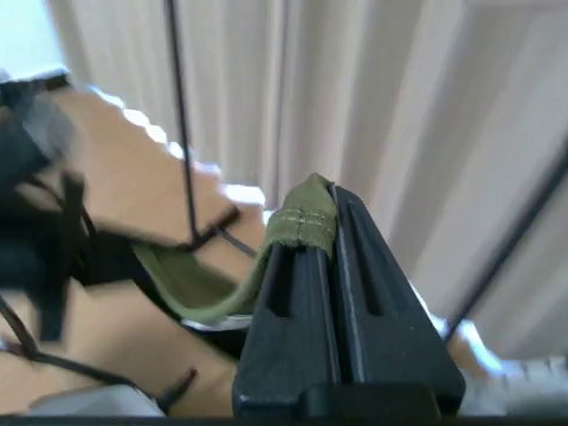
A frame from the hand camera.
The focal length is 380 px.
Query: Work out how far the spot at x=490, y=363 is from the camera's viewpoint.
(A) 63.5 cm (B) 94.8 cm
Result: B
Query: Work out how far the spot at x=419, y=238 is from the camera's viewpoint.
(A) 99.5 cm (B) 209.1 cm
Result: A
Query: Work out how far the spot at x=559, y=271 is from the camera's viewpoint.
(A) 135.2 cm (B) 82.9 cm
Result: B
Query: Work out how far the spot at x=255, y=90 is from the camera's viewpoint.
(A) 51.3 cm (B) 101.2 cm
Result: B
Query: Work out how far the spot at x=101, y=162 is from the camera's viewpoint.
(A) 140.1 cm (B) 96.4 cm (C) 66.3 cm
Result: A
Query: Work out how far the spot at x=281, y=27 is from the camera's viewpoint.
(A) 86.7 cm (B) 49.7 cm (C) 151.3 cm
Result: A
